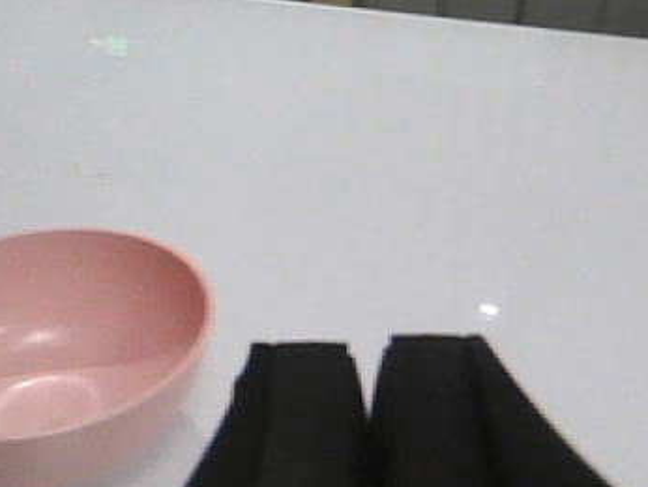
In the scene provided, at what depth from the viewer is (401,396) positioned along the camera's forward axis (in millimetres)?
97

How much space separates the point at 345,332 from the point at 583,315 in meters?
0.13

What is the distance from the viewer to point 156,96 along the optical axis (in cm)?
70.7

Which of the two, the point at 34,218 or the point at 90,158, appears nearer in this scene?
the point at 34,218

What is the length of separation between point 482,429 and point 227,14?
82.6 centimetres

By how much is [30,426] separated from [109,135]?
29.2cm

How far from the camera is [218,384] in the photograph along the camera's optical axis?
17.19 inches

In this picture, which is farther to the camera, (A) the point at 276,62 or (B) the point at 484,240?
(A) the point at 276,62

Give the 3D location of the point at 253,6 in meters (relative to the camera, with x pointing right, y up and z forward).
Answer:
(-0.070, 0.235, 0.901)

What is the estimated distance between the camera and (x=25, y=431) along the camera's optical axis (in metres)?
0.40

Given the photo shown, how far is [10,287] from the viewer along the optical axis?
418mm

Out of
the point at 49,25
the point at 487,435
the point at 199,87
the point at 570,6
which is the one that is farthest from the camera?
the point at 570,6

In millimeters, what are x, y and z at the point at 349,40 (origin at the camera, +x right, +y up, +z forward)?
(23, 186, 833)

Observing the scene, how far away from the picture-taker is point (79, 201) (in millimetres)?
570

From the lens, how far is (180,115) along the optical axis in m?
0.68

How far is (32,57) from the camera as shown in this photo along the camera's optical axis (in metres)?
0.76

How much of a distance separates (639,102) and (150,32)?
1.402ft

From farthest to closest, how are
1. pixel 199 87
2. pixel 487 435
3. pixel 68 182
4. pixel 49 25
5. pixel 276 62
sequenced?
pixel 49 25 → pixel 276 62 → pixel 199 87 → pixel 68 182 → pixel 487 435

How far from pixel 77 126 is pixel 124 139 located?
4.2 centimetres

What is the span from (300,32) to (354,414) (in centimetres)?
77.5

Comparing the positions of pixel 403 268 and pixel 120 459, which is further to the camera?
pixel 403 268

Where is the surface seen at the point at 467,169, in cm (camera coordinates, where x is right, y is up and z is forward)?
(9.8, 5.1, 62.8)

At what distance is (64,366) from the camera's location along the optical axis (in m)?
0.42
